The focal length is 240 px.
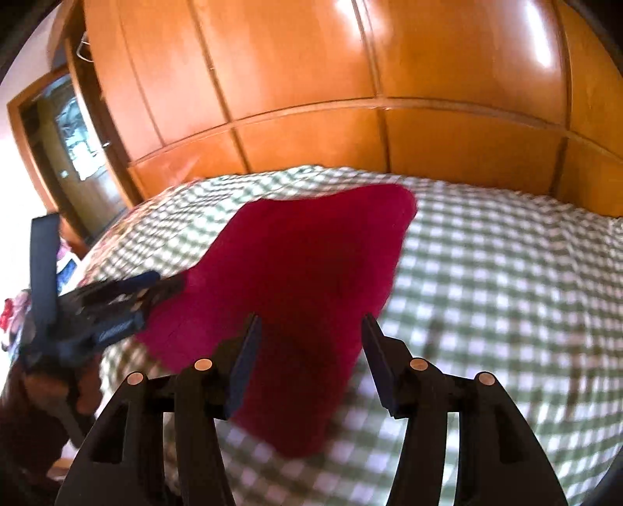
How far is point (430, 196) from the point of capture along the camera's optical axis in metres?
0.329

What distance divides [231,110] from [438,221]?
55.0 cm

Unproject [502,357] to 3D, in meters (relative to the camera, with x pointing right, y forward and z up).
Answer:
(0.170, 0.152, -0.086)

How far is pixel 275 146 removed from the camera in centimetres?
54.9

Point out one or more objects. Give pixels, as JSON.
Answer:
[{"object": "doorway", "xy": [58, 144]}]

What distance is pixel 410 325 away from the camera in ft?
0.669

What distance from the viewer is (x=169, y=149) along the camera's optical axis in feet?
2.336

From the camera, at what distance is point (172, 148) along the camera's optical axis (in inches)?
27.61

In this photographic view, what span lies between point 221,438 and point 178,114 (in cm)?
82.5

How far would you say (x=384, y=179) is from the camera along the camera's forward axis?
410 mm

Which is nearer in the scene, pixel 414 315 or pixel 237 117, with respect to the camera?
pixel 414 315

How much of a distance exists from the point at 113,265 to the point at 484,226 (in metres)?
0.745

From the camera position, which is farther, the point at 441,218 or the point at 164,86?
the point at 164,86

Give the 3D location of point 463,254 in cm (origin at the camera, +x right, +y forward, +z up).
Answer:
(17.7, 24.0, 0.8)

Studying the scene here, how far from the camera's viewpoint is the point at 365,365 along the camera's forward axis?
7.24 inches

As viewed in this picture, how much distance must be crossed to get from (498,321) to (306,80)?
0.514 m

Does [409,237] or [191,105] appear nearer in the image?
[409,237]

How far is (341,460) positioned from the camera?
132mm
